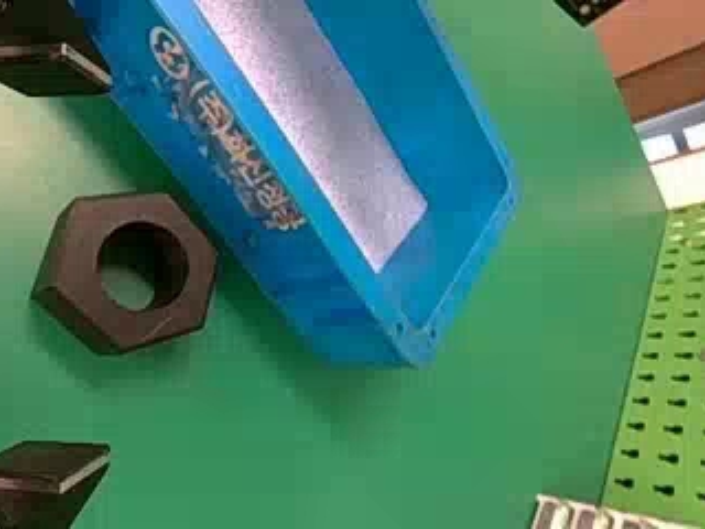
depth to the nut (centimetres) = 23.6
pixel of the bin = (311, 292)
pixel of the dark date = No dark date in this image
pixel (606, 87) → pixel (439, 252) length (centimetres) = 79.8
pixel (340, 413) to pixel (64, 300) straight line (centimetres) = 24.1
